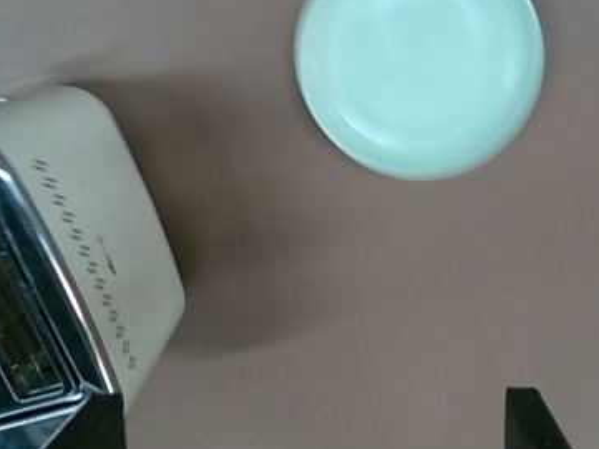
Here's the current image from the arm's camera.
Ignoring left-right and up-down, how far ahead of the fingers along the gripper's pointing direction is the mint-green plate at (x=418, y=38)?
A) 82.9 centimeters
B) 17.9 centimeters
C) 38.5 centimeters
D) 8.3 centimeters
C
The mint-green plate: does the gripper go up or down in its camera picture to point straight at it?
A) down
B) up
B
Side offset from my fingertips to the mint-green plate?
A) 5.8 centimeters right
B) 5.8 centimeters left
A
